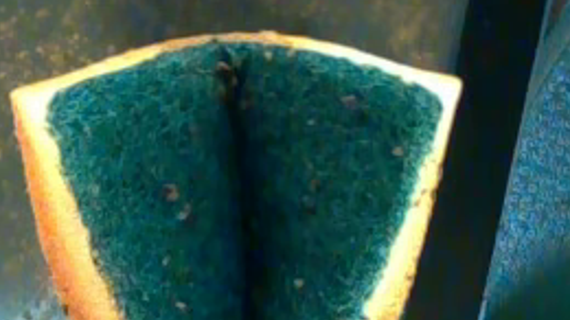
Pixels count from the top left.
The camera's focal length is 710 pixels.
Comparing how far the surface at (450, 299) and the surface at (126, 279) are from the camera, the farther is the surface at (450, 299).
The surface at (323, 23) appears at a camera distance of 21.5 cm.
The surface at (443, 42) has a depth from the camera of 22.2 cm.
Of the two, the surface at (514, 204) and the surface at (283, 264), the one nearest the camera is the surface at (283, 264).
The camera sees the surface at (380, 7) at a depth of 21.8 cm.
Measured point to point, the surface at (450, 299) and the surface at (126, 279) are 14.2 cm apart.
